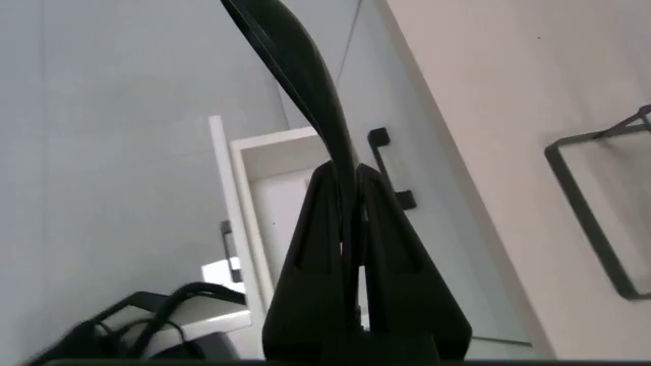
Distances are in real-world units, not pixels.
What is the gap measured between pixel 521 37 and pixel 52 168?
4.051 feet

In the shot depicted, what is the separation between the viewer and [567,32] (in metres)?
0.307

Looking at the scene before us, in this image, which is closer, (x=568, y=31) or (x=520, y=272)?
(x=520, y=272)

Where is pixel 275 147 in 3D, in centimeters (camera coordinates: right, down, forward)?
(-7.8, -5.9, 55.0)

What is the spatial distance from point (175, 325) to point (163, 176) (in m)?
0.503

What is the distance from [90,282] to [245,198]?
0.704 metres

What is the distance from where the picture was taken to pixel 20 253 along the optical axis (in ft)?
3.011

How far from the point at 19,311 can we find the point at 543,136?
1202 mm

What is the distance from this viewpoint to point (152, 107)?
1.078 meters

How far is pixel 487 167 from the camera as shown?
9.43 inches

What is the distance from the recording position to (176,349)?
647mm

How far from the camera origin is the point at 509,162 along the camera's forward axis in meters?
0.244

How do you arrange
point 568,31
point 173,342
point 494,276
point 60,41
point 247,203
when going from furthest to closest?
point 60,41 > point 173,342 > point 247,203 > point 568,31 > point 494,276

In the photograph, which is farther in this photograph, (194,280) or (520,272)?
(194,280)

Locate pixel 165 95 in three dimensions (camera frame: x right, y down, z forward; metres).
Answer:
(-0.519, -0.293, 1.092)

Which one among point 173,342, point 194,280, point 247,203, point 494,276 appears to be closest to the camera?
point 494,276

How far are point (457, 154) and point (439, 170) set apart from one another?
0.055 metres

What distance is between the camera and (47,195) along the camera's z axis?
0.977m

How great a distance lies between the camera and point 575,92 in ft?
0.916

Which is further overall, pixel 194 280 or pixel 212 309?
pixel 194 280

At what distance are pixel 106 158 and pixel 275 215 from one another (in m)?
0.715

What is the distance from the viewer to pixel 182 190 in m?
0.991

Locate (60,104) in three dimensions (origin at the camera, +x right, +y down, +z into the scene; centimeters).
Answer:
(-85.8, -26.1, 107.9)
